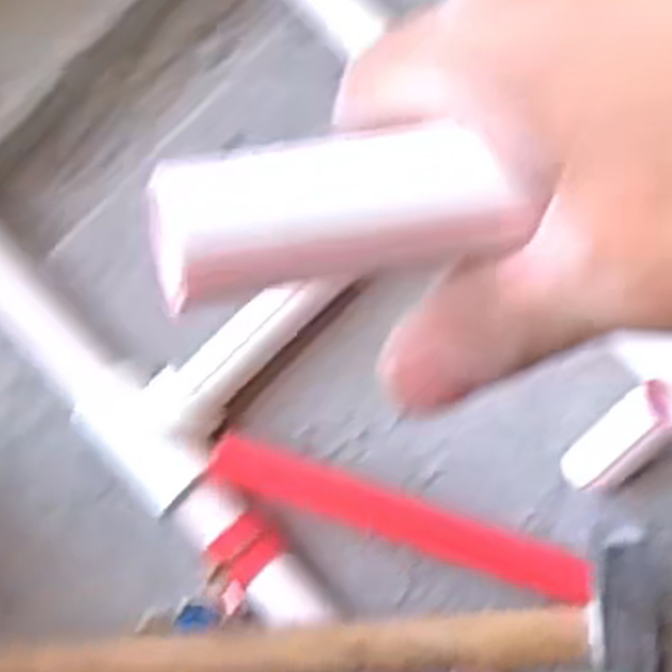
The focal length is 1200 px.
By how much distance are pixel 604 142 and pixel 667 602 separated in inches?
15.40

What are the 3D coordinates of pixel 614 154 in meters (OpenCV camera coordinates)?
(0.045, -0.029, 0.187)

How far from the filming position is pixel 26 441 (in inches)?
23.18

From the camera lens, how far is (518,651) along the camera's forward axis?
511 mm

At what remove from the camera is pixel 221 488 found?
0.536 meters

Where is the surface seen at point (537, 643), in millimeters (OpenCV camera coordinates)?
(85, 129, 510)

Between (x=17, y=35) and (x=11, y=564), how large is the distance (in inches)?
10.13

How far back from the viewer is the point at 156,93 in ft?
2.013

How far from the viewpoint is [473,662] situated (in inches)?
20.20

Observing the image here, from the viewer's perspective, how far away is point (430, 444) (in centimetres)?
55.3

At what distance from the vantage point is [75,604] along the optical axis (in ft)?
1.948

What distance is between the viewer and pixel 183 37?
0.607m

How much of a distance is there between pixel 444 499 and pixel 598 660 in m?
0.100

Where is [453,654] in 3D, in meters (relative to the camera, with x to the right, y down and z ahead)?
(0.050, 0.133, 0.511)

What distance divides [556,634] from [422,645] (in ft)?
0.186

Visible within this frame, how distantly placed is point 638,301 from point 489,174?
0.037 metres

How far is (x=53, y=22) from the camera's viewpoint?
23.40 inches
